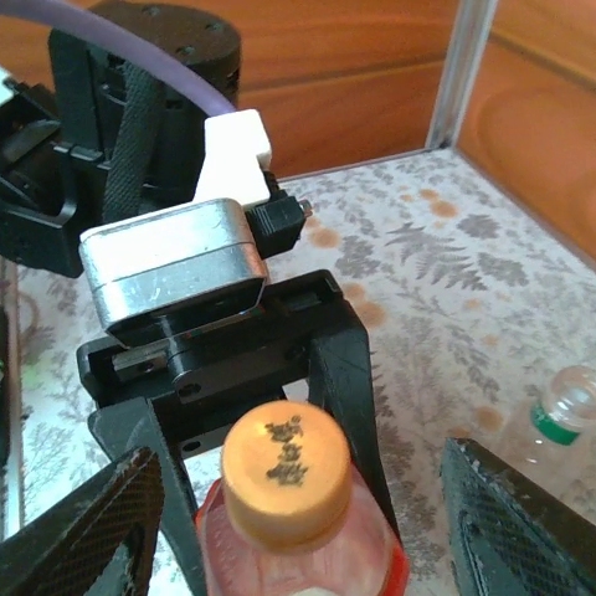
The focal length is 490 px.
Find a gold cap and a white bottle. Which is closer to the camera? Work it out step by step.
Gold cap: at (286, 458), depth ≈ 10.6 cm
White bottle: at (543, 441), depth ≈ 34.6 cm
Comparison: 10.6 < 34.6
Answer: gold cap
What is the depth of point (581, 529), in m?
0.06
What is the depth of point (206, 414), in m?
0.20
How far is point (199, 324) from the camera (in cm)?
14.6
